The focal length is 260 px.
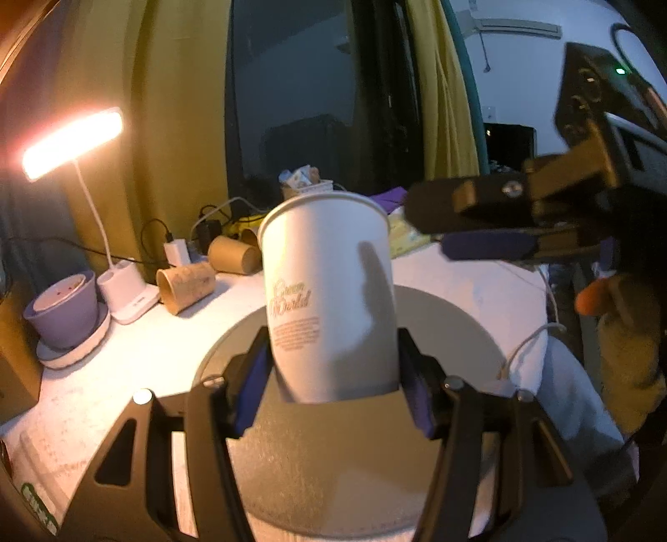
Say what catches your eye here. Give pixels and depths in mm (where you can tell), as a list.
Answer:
- lit desk lamp (73, 142)
- lilac bowl (63, 309)
- white paper cup (329, 292): 95 mm

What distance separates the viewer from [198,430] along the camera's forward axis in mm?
53

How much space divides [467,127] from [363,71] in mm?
567

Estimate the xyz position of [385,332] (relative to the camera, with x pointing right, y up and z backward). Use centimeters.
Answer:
(2.1, -2.5, -9.7)

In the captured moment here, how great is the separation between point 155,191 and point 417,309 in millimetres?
487

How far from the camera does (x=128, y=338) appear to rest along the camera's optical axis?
0.916 feet

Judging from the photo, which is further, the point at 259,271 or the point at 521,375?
the point at 259,271

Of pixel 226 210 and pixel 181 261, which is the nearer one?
pixel 181 261

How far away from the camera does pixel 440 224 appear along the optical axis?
8.1 centimetres

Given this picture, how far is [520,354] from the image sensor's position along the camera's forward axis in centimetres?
20.3

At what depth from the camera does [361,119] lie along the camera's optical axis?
3.554 ft

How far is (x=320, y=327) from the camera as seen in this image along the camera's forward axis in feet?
0.30

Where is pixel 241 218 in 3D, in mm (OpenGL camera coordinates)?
(-203, 116, -547)

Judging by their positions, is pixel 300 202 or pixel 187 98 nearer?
pixel 300 202

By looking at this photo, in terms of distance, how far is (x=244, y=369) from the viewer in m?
0.08

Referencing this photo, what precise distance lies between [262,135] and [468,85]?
3.391ft

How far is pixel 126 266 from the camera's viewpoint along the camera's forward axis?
13.67 inches

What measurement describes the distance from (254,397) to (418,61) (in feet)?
4.29
